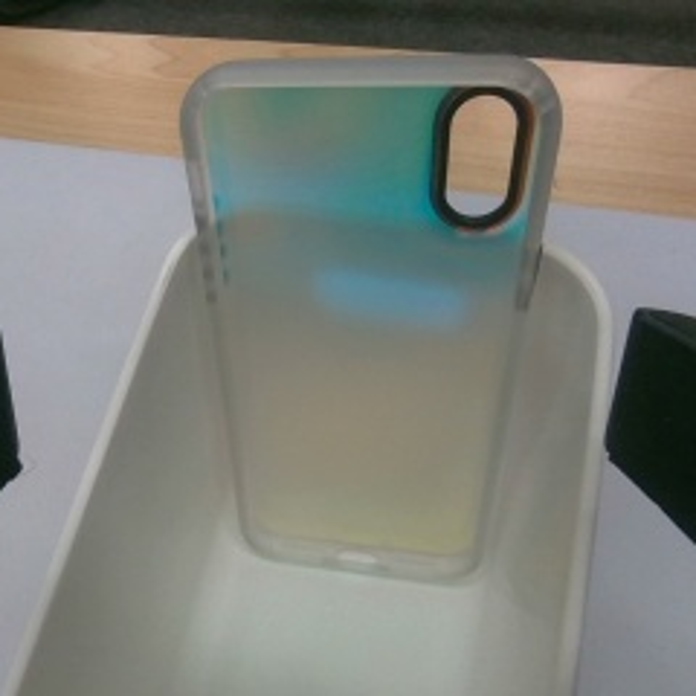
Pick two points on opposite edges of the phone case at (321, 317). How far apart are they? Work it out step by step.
True span: about 7.0 cm
Opposite edges: (213, 317), (520, 317)
Span in the image = 520 - 213 = 307 px
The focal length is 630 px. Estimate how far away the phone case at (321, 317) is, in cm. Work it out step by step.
Depth = focal length * true span / span in the image = 630 * 7.0 / 307 = 14.4 cm
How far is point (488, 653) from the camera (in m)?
0.172
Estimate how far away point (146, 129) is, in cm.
33.4
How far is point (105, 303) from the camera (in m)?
0.261
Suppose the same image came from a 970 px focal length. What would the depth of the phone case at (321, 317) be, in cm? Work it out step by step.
Depth = focal length * true span / span in the image = 970 * 7.0 / 307 = 22.1 cm
